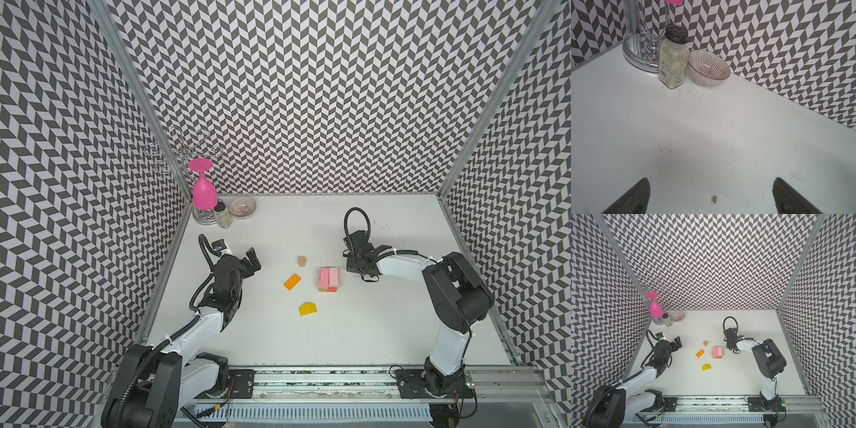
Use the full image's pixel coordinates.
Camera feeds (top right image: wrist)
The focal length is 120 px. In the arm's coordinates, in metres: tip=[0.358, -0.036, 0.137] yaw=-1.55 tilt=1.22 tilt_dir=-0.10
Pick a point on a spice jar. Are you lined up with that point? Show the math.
Spice jar: pixel (673, 57)
Going straight down, the gripper lands at: (681, 209)
Error right in the picture ≈ -0.061 m
Error up in the picture ≈ 0.219 m
Picture right, in the arm's axes = (cos(yaw), sin(yaw)) = (cos(-1.55), sin(-1.55)) = (0.021, -1.000)
Picture up, in the arm's axes = (-sin(yaw), cos(yaw)) = (1.000, 0.021)
Move = error right × picture right + error up × picture up = -0.061 × (0.021, -1.000) + 0.219 × (1.000, 0.021) = (0.218, 0.066) m
Target = tip + move = (0.358, -0.036) + (0.218, 0.066) = (0.576, 0.030) m
Length of the move = √(0.218² + 0.066²) = 0.228 m
Lined up (within 0.02 m)? 0.228 ≥ 0.02, so no
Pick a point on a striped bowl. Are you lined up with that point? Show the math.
Striped bowl: pixel (708, 69)
Going straight down, the gripper lands at: (681, 209)
Error right in the picture ≈ 0.030 m
Error up in the picture ≈ 0.308 m
Picture right, in the arm's axes = (cos(yaw), sin(yaw)) = (cos(-1.55), sin(-1.55)) = (0.021, -1.000)
Picture up, in the arm's axes = (-sin(yaw), cos(yaw)) = (1.000, 0.021)
Move = error right × picture right + error up × picture up = 0.030 × (0.021, -1.000) + 0.308 × (1.000, 0.021) = (0.309, -0.024) m
Target = tip + move = (0.358, -0.036) + (0.309, -0.024) = (0.667, -0.060) m
Length of the move = √(0.309² + (-0.024)²) = 0.310 m
Lined up (within 0.02 m)? 0.310 ≥ 0.02, so no
